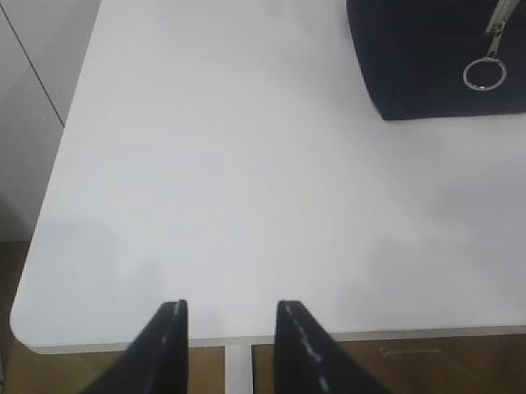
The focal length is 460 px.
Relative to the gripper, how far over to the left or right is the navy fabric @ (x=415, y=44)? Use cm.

right by 14.3 cm

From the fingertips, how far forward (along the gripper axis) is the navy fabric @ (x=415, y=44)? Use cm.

approx. 28.5 cm

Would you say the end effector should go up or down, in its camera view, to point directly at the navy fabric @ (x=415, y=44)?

up

